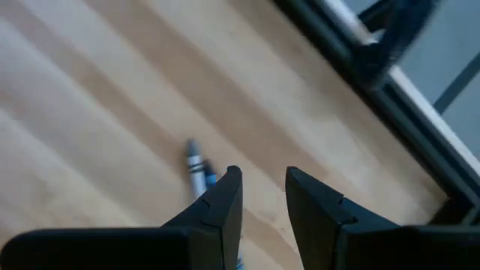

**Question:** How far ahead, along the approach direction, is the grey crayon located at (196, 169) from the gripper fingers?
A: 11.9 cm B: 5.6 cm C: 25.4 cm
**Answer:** B: 5.6 cm

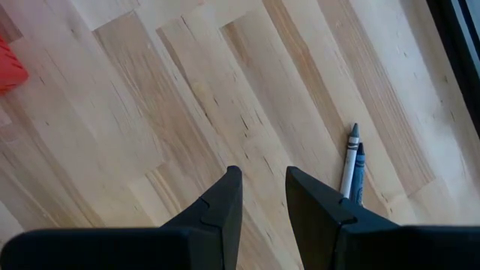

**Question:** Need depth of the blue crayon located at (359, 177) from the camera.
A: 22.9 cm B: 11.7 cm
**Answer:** A: 22.9 cm

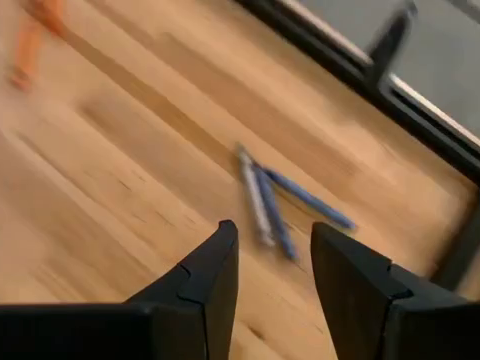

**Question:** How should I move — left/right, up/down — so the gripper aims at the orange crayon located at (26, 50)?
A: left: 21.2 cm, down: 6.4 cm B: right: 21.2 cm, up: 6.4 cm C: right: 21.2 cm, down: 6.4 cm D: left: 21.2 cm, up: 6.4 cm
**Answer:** D: left: 21.2 cm, up: 6.4 cm

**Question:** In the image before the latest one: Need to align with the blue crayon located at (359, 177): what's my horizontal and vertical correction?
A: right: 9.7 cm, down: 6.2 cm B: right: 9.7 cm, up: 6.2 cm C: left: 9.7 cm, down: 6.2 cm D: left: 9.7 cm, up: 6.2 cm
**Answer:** A: right: 9.7 cm, down: 6.2 cm

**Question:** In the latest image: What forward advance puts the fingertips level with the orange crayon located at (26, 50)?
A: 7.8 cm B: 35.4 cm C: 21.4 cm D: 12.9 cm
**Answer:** C: 21.4 cm

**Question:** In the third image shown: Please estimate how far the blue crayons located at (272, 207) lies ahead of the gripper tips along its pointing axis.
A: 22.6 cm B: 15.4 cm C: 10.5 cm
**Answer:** B: 15.4 cm

